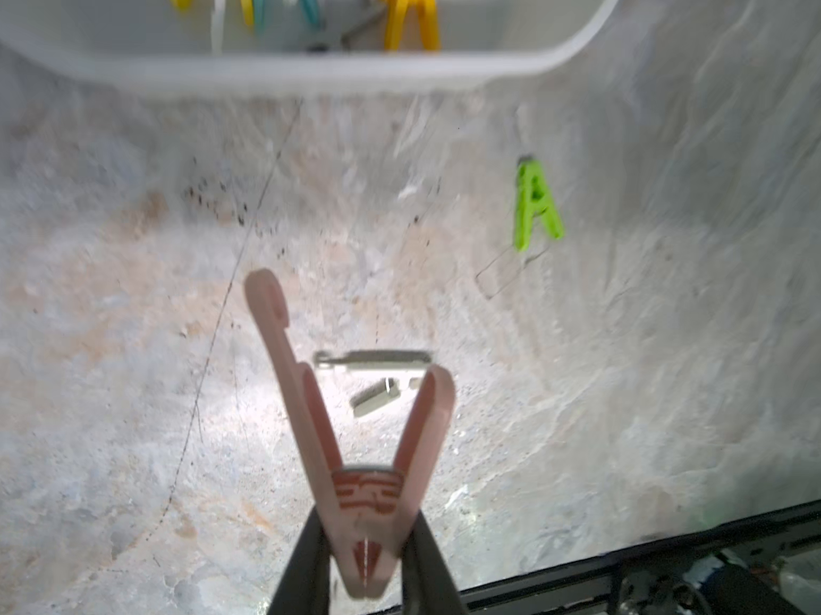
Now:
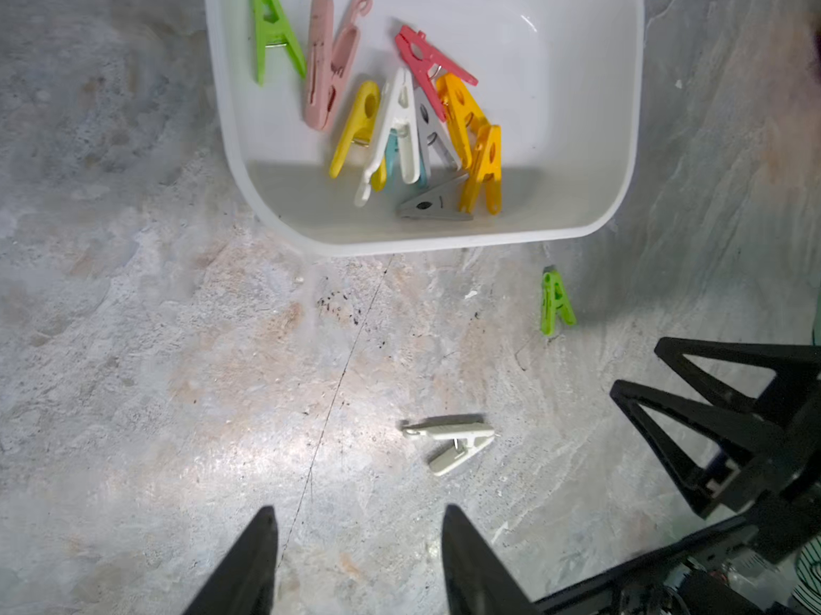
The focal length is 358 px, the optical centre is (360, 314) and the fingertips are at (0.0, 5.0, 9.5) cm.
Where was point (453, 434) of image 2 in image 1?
[380, 372]
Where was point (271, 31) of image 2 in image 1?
out of view
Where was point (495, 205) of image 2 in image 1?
[431, 44]
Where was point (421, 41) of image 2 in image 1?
out of view
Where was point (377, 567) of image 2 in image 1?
[292, 521]
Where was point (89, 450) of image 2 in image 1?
out of view
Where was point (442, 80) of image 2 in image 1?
out of view
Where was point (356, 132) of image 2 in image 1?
out of view
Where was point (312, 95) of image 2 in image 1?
out of view
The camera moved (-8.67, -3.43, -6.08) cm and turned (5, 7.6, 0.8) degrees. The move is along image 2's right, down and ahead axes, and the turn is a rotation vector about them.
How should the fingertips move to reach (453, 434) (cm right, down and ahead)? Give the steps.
In image 1: (380, 372)
Lens distortion: small
Without the rotation = (380, 372) rotated by (-5, -7.6, -0.8) degrees = (333, 405)
Parallax in x = 333 - 453 = -120 px
Pixels from centre = 333 - 360 = -27 px
Depth = (focal length · move right - pixels from centre · move ahead) / parallax = (358 · (-8.67) - (-27) · (-6.08)) / (-120) = (-3103.86 - 164.16) / (-120) = -3268.02 / (-120) = 27.2 cm
Right of the camera ≈ 7.1 cm
Down from the camera ≈ 8.5 cm
Offset = (right, down, depth) - fingertips = (7.1, 8.5, 27.2) - (0.0, 5.0, 9.5) = (7.1, 3.5, 17.7) cm
If I closed now, would that point be between the fingertips? no
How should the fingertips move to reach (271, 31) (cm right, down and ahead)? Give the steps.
In image 1: out of view, so can't triangulate
Depth by eye ≈ 19.7 cm
Right of the camera ≈ -4.9 cm
Down from the camera ≈ -14.7 cm
Offset = (right, down, depth) - fingertips = (-4.9, -14.7, 19.7) - (0.0, 5.0, 9.5) = (-4.9, -19.7, 10.2) cm
If I closed now, would that point be between the fingertips? no
